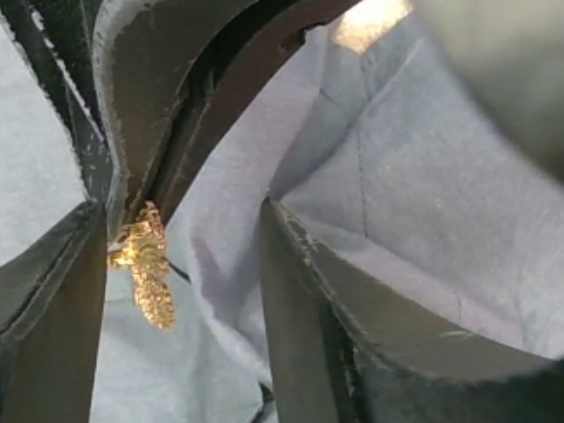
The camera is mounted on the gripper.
Find: distance between gripper tips and the small gold ornate metal brooch. (Unit: cm)

1.5 centimeters.

